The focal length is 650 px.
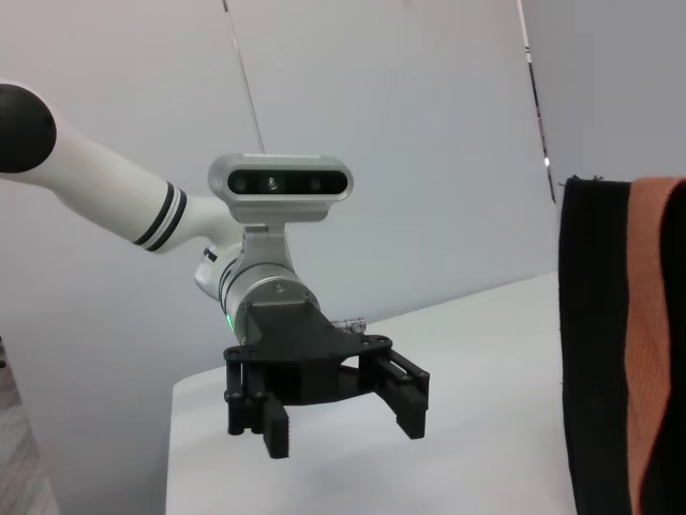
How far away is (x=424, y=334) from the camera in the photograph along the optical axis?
2.739 feet

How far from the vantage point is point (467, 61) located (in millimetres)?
919

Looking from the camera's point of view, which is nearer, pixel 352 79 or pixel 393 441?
pixel 393 441

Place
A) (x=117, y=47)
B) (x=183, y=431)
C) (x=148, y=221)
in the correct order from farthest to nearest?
(x=117, y=47)
(x=183, y=431)
(x=148, y=221)

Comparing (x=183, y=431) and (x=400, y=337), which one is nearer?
(x=183, y=431)

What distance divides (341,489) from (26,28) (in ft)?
2.174

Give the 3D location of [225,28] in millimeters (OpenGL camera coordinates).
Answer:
(-160, 296, -840)

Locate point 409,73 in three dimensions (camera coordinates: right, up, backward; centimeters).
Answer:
(8.3, 25.8, -90.4)

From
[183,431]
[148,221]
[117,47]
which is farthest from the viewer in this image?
[117,47]

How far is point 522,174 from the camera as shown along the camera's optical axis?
964mm

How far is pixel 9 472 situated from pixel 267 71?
2.117 meters

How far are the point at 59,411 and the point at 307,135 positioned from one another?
0.498m

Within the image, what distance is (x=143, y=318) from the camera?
879 millimetres

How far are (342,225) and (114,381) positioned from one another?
0.376m

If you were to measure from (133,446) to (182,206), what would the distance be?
50.1 centimetres

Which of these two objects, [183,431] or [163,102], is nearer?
[183,431]

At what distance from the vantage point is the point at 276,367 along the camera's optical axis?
13.82 inches

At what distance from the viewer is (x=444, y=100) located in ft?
3.021

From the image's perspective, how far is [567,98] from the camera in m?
0.872

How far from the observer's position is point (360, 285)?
3.088ft

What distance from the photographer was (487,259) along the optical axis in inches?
38.44

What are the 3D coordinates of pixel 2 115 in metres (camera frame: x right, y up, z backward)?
(-0.230, 0.095, -0.434)

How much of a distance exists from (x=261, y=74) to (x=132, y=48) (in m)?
0.161
